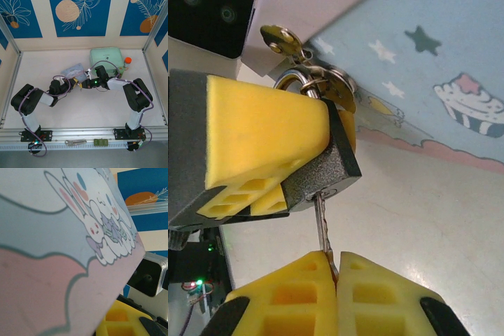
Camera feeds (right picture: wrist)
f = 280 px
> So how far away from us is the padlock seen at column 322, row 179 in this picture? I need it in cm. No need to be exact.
9 cm
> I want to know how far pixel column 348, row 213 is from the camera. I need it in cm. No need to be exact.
22 cm
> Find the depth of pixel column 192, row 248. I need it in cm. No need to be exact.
42 cm
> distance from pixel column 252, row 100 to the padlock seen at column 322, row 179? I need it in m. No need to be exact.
0.03 m
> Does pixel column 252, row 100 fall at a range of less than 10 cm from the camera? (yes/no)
Yes
